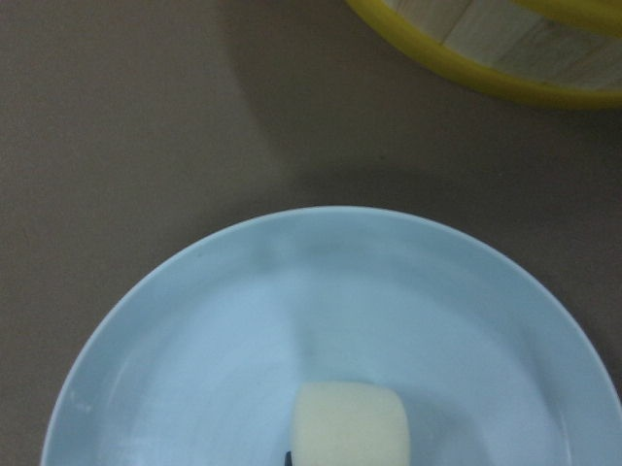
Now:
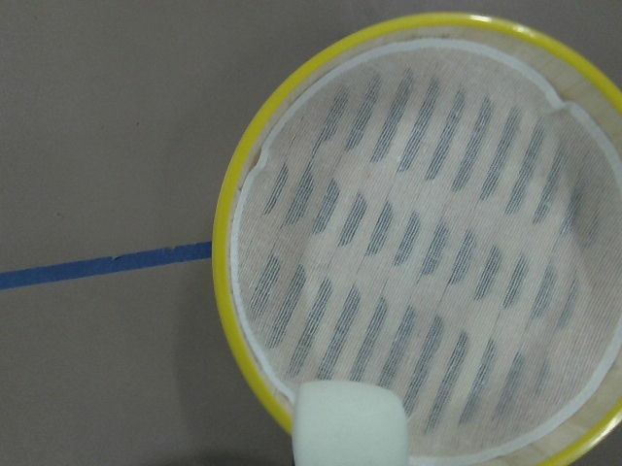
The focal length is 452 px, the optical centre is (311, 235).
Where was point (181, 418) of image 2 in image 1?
[254, 132]
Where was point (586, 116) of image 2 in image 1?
out of view
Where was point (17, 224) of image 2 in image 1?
out of view
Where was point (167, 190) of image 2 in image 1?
out of view
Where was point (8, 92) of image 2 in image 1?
out of view
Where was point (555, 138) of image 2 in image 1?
out of view
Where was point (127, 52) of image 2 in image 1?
out of view
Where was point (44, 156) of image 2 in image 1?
out of view
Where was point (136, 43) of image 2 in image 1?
out of view
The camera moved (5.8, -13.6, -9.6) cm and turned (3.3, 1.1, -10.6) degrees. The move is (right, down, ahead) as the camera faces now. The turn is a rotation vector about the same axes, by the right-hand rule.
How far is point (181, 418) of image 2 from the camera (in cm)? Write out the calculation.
In image 1: (254, 132)
Lens distortion: small
Corrected for the turn = (254, 132) rotated by (-3.3, -1.1, 10.6) degrees = (263, 149)
Disparity in y = 149 - 418 = -269 px
Pixels from centre = 149 - 235 = -86 px
Depth = (focal length · move down - pixels from centre · move ahead) / disparity = (452 · (-13.6) - (-86) · (-9.6)) / (-269) = (-6147.2 - 825.6) / (-269) = -6972.8 / (-269) = 25.9 cm
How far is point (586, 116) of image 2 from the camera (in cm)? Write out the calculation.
In image 1: out of view, so can't triangulate
Depth ≈ 23.6 cm
